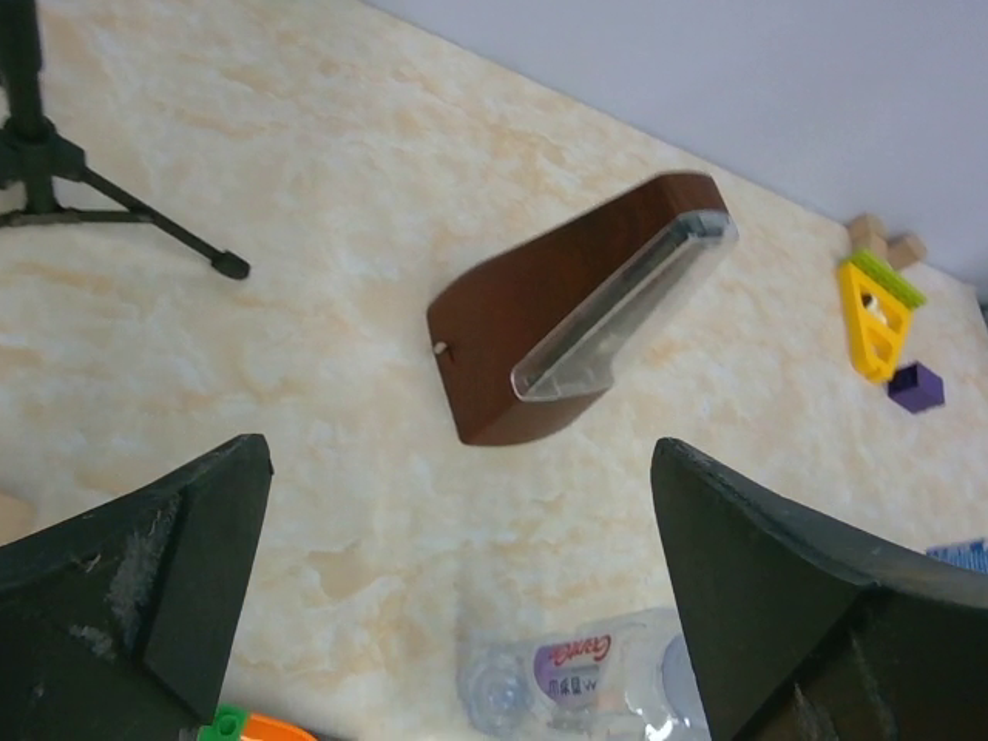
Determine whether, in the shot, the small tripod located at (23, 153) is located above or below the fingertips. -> above
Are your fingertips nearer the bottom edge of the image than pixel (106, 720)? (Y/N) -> N
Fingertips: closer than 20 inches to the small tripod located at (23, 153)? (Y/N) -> Y
